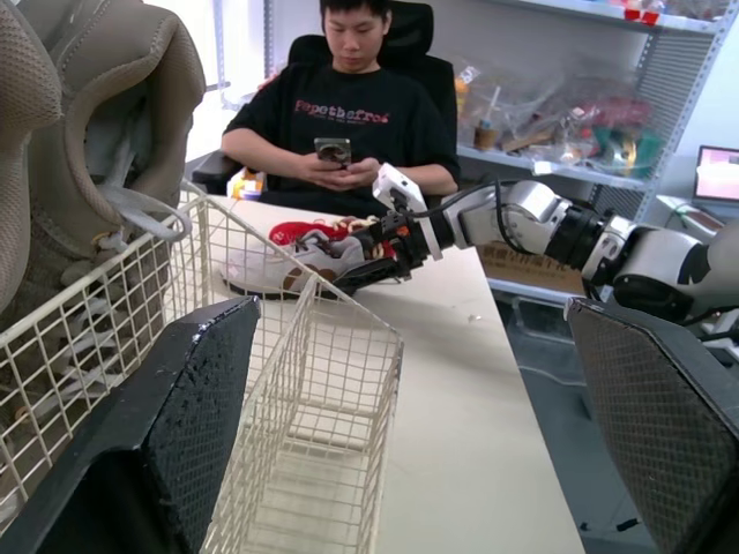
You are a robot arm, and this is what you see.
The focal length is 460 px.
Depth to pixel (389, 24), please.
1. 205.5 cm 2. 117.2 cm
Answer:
2
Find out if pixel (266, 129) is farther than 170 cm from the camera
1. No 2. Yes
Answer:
1
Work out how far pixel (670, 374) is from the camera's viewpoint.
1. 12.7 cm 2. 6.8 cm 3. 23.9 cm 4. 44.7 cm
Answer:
2
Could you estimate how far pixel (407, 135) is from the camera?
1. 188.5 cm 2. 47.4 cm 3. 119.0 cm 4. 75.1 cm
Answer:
3
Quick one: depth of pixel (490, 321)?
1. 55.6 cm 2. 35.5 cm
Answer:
1
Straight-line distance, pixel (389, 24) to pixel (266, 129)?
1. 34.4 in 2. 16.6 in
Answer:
2
